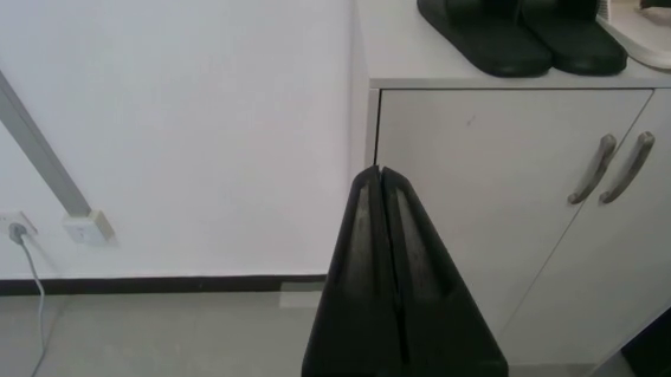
Question: What is the distance between the camera and the spot at pixel 182,309?
Answer: Roughly 101.3 cm from the viewpoint.

Question: What is the distance between the camera and the handles at 601,164?
Answer: Roughly 38.7 cm from the viewpoint.

Question: What is the distance between the camera and the spot at pixel 561,196?
Answer: Roughly 43.4 cm from the viewpoint.

Question: What is the distance between the camera and the spot at pixel 135,156?
Answer: Roughly 74.2 cm from the viewpoint.

Question: What is the distance between the camera and the spot at pixel 507,151?
Answer: Roughly 38.4 cm from the viewpoint.

Question: What is the distance between the camera and the spot at pixel 600,212?
Answer: Roughly 45.5 cm from the viewpoint.

Question: What's the distance to the spot at pixel 333,49 from the camera position?
Answer: Maybe 60.9 cm.

